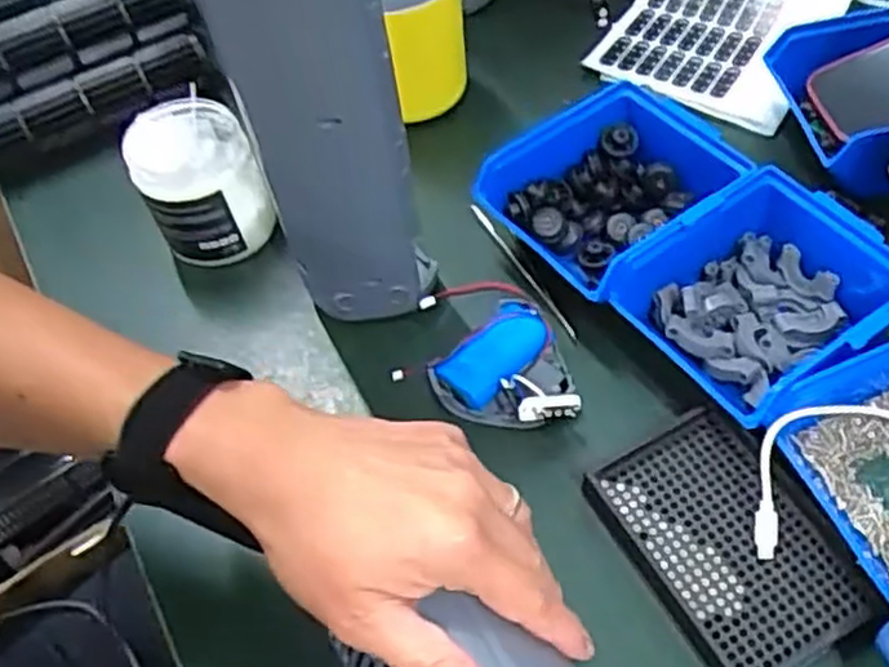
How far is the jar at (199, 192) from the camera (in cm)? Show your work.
Edges: (163, 102), (242, 261)
Real span ≈ 11.6 cm
Apparent span = √((242 - 163)² + (261 - 102)²) = 178 px
Focal length ≈ 870 px
Distance = focal length · real span / apparent span = 870 · 11.6 / 178 = 56.7 cm
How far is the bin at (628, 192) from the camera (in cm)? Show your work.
Edges: (511, 265), (689, 113)
Real span ≈ 14.7 cm
Apparent span = √((689 - 511)² + (265 - 113)²) = 234 px
Distance = focal length · real span / apparent span = 870 · 14.7 / 234 = 54.7 cm
